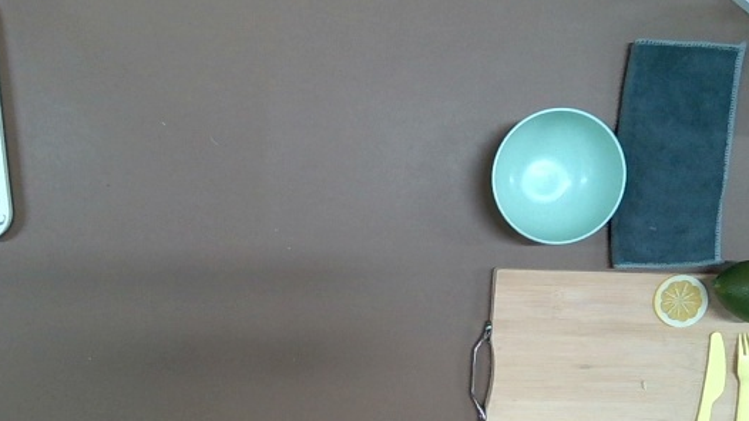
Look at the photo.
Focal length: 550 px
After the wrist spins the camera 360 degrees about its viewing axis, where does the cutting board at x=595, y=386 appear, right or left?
Right.
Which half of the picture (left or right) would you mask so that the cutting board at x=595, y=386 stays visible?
Left.
